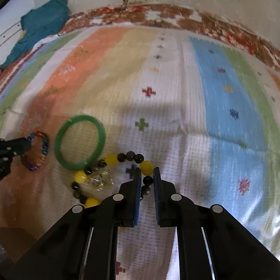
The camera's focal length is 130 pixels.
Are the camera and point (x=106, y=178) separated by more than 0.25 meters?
Nope
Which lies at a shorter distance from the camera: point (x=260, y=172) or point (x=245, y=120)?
point (x=260, y=172)
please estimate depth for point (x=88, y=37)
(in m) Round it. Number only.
0.30
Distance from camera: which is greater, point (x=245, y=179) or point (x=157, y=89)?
point (x=157, y=89)
